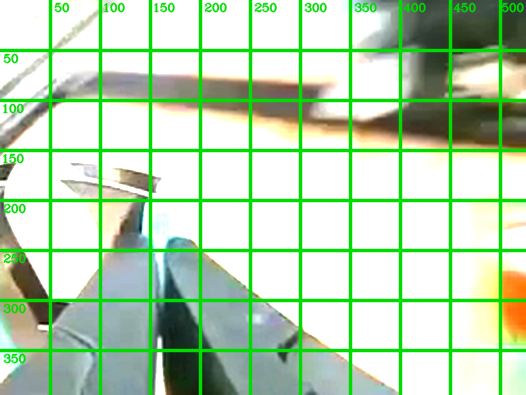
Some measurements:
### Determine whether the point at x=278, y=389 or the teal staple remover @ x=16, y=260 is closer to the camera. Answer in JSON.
{"value": "point at x=278, y=389"}

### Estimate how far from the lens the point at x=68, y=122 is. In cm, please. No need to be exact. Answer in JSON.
{"value_cm": 74}

